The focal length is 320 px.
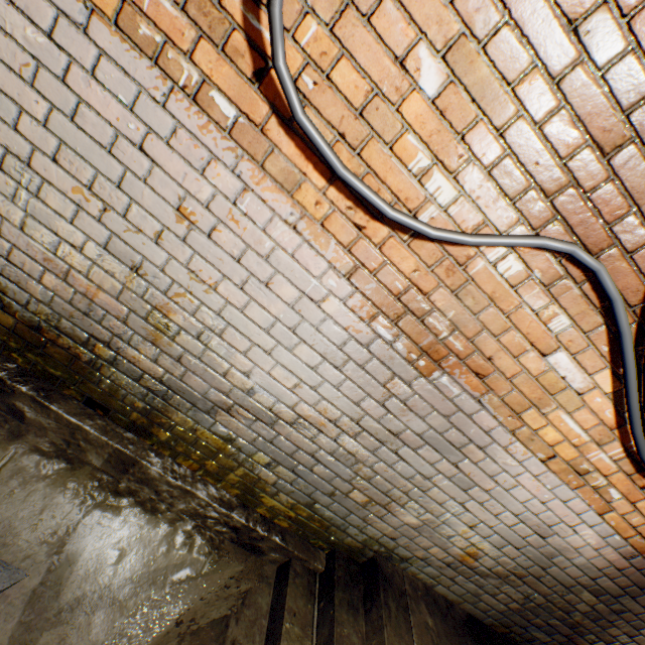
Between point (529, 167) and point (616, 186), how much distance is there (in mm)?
301

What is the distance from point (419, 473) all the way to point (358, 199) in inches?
62.8

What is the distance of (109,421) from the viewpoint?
188 cm

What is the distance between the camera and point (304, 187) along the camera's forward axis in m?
1.26

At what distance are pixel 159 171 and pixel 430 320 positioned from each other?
130 cm

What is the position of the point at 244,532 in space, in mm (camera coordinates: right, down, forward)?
(-508, 1367, 2098)

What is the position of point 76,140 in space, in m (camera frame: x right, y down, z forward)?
(-0.95, -0.70, 1.25)

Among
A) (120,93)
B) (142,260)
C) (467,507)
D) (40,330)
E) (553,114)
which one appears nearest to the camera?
(553,114)

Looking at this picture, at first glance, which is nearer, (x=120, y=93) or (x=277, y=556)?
(x=120, y=93)

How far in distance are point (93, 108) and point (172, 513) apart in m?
2.15

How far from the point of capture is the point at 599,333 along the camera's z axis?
142cm

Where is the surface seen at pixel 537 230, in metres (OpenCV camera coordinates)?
(0.83, -0.35, 1.24)

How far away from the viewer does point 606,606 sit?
241 cm

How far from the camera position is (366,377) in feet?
5.39

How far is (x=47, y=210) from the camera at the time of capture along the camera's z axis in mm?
1372

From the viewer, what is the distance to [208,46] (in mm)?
1080

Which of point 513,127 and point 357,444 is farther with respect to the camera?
point 357,444

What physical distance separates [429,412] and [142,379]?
1.55m

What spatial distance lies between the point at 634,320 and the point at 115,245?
226 centimetres

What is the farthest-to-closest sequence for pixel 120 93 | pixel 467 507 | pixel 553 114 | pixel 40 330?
pixel 467 507 → pixel 40 330 → pixel 120 93 → pixel 553 114

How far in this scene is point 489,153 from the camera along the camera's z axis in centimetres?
114

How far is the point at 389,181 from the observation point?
1.22 m

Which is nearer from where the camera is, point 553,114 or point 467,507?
point 553,114
